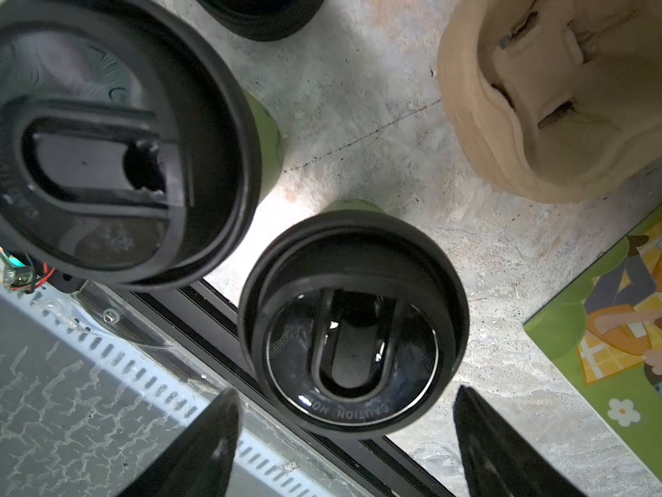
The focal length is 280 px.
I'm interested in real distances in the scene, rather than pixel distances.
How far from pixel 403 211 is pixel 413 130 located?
0.170ft

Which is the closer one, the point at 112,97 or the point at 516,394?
the point at 112,97

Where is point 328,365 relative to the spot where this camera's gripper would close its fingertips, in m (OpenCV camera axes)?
(-0.005, -0.011, 0.003)

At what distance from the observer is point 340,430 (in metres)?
0.106

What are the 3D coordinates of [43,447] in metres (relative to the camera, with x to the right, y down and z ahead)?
(-0.284, 0.183, 0.295)

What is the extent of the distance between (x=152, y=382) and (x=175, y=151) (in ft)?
0.854

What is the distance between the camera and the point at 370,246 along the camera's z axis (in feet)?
0.302

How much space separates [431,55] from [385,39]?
30 mm

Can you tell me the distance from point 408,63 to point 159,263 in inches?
6.79

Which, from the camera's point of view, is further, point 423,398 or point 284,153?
point 284,153

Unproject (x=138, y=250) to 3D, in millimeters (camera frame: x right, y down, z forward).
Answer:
(-59, 1, 89)

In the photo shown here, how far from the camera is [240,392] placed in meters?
0.260

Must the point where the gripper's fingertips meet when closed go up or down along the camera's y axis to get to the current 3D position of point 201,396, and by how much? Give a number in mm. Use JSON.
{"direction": "down", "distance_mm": 76}

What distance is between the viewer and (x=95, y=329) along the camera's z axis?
0.247 meters

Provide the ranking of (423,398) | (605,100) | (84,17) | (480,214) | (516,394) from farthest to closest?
(516,394) → (480,214) → (605,100) → (423,398) → (84,17)

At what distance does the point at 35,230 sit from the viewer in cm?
9.0

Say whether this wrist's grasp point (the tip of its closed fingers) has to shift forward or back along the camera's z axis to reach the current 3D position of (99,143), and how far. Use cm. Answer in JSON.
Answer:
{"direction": "back", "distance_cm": 1.7}

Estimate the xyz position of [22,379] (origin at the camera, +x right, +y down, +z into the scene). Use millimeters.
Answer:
(-277, 110, 269)

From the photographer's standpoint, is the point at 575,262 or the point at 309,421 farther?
the point at 575,262

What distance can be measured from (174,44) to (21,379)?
34.2cm

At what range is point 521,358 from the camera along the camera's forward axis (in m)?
0.232

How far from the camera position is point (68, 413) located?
27.8 centimetres

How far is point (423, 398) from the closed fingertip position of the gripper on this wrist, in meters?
0.029

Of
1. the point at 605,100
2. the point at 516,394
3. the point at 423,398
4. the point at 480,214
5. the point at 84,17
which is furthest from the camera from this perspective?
the point at 516,394

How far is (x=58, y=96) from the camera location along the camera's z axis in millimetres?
76

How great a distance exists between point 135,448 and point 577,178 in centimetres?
41.1

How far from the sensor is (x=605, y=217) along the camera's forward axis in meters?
0.191
